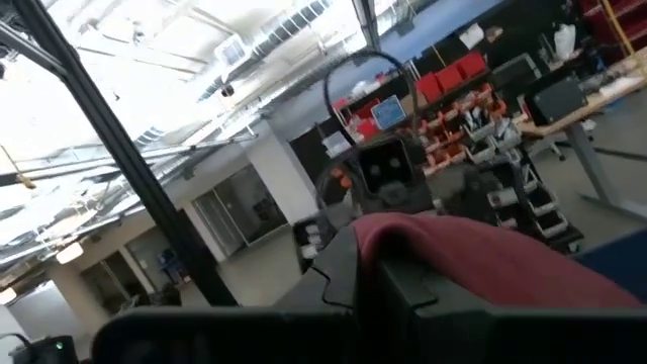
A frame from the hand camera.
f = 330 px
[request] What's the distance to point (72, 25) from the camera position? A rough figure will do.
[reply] 2.5 meters
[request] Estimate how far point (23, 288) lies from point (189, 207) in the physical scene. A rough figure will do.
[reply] 2.4 meters
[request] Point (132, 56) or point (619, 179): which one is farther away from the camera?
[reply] Point (132, 56)
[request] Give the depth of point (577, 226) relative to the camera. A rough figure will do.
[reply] 2.1 meters
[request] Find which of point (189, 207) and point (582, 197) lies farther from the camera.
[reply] Point (189, 207)
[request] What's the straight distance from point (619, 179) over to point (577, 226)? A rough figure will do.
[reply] 0.7 meters
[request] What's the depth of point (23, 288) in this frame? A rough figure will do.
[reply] 4.5 meters
